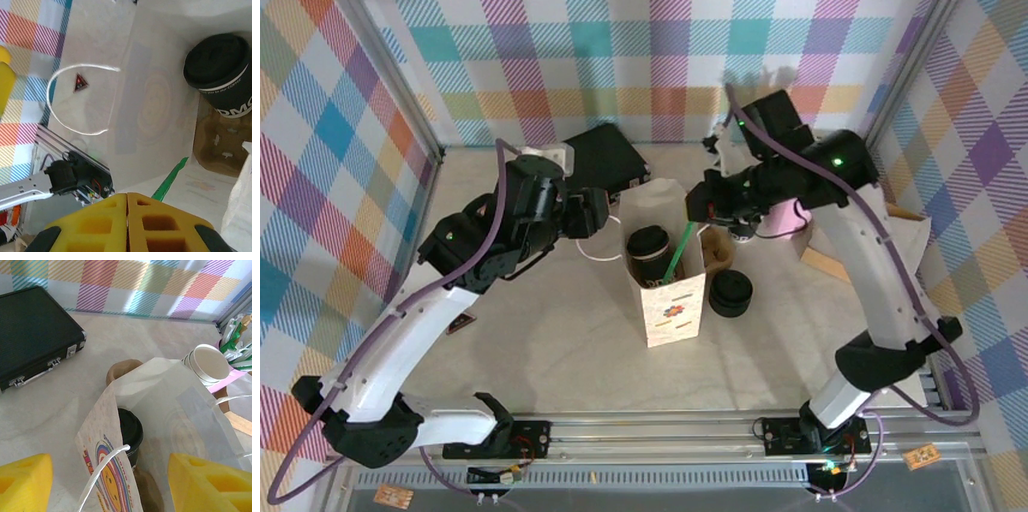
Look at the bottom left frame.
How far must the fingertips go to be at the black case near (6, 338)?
roughly 42.7 cm
